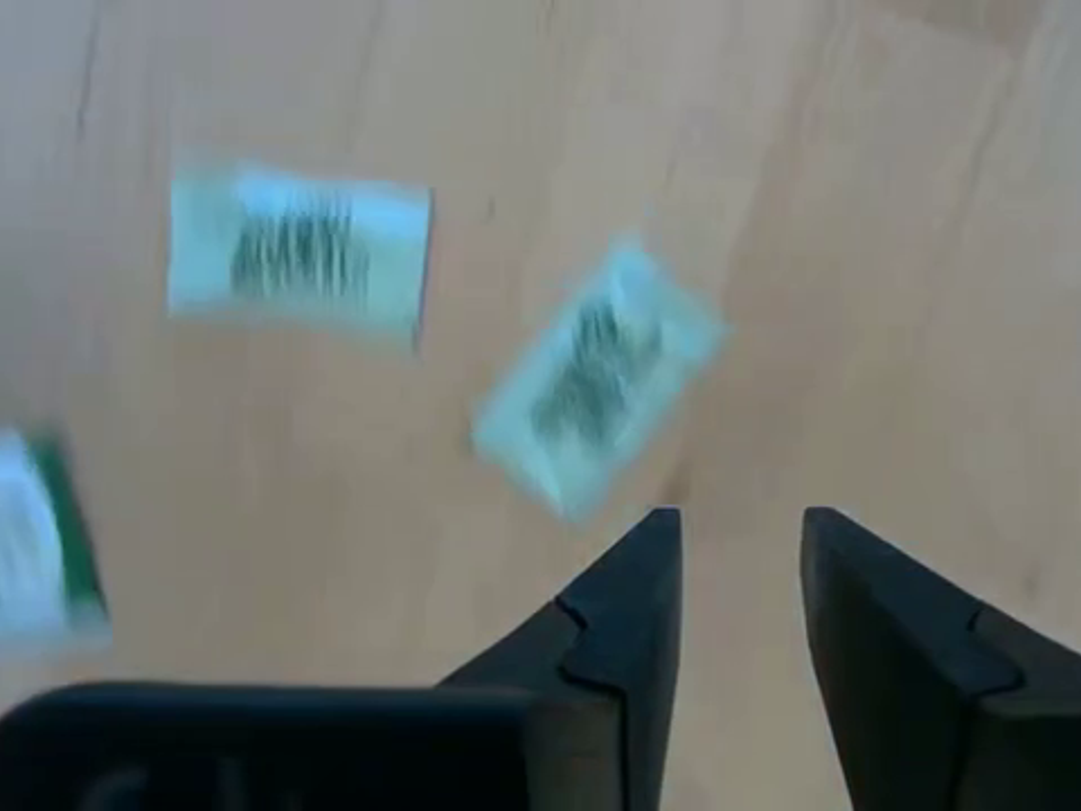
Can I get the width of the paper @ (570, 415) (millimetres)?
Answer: 34 mm
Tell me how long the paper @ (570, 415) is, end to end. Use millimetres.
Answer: 60 mm
